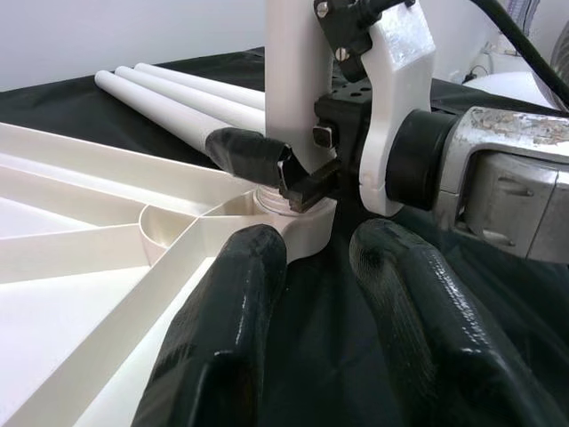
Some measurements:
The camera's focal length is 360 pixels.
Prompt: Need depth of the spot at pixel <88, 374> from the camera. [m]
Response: 0.139

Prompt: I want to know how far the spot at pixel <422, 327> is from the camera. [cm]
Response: 6.1

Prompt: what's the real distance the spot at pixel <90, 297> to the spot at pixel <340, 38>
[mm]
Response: 188

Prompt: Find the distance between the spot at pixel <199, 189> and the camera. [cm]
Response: 26.5

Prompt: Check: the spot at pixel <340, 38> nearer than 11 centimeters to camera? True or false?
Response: False.

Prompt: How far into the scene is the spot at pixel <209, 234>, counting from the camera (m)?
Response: 0.209

